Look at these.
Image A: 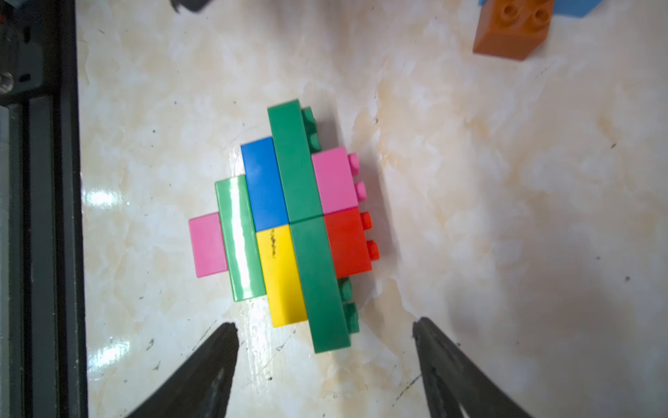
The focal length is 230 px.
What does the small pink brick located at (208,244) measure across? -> 0.7 in
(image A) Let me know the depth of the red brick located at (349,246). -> 4.9 in
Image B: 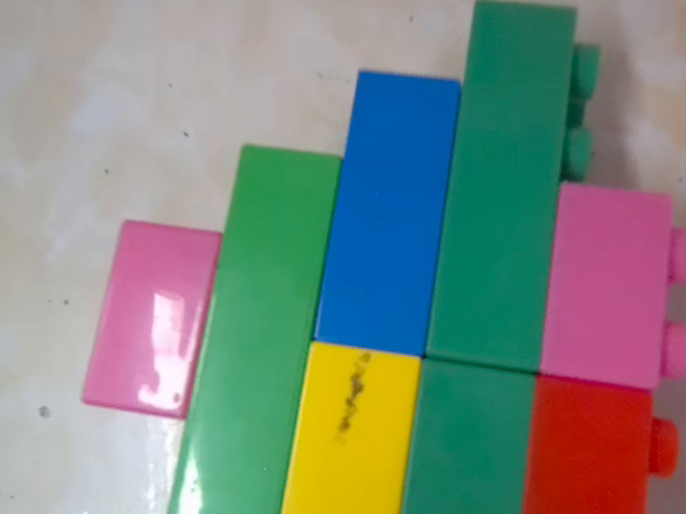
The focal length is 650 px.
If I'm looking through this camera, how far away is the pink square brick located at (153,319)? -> 4.4 in
